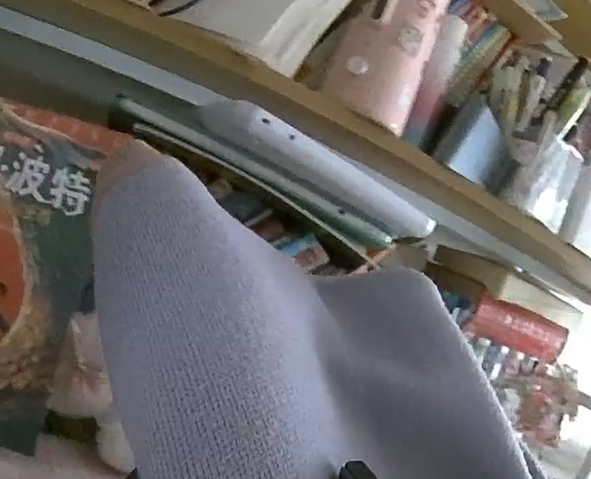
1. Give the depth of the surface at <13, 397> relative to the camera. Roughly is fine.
36 cm
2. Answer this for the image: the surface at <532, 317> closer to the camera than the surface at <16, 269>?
no
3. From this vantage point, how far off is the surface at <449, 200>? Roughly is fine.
64 cm
